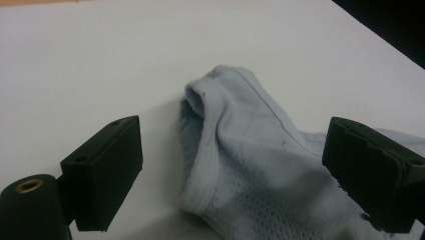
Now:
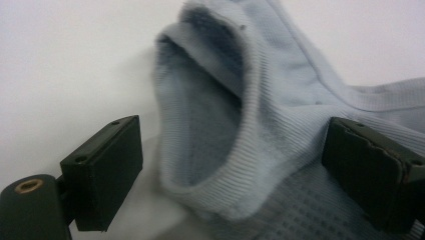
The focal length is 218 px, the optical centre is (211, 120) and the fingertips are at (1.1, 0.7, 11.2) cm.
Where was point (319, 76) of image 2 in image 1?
[282, 124]
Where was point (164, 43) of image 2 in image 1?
[185, 103]
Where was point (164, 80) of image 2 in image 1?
[185, 129]
